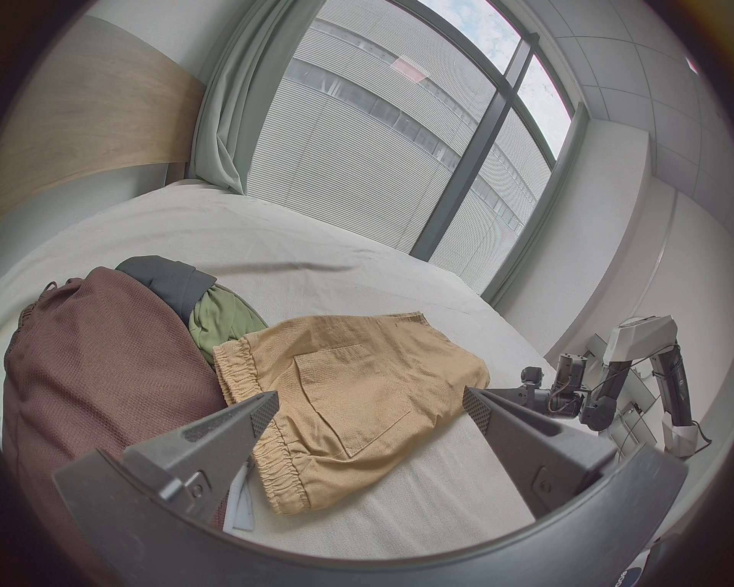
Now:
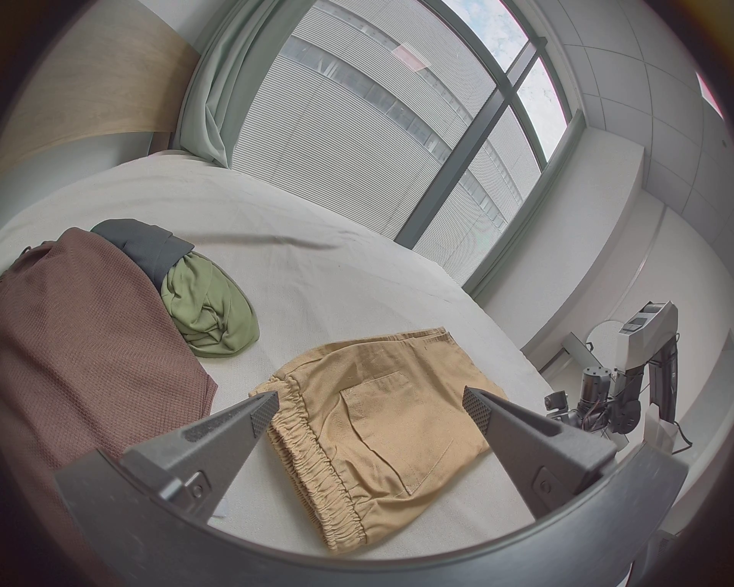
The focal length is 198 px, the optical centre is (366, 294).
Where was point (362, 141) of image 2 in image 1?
[371, 158]
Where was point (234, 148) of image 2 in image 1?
[248, 174]
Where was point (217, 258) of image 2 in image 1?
[239, 289]
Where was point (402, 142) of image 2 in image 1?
[410, 155]
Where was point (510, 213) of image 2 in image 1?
[525, 215]
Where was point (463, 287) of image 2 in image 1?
[482, 295]
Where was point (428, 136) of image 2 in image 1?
[435, 145]
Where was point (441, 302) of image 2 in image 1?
[460, 314]
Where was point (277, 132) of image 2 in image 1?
[287, 156]
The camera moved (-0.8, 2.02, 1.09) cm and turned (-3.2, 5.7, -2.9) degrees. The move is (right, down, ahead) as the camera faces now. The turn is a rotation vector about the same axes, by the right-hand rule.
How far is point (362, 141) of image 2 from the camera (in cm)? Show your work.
Match in image 1: (371, 158)
Lens distortion: too large to triangulate
Depth ~ 97.2 cm
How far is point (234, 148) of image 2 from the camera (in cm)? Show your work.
Match in image 1: (248, 174)
Lens distortion: too large to triangulate
Depth ~ 70.9 cm
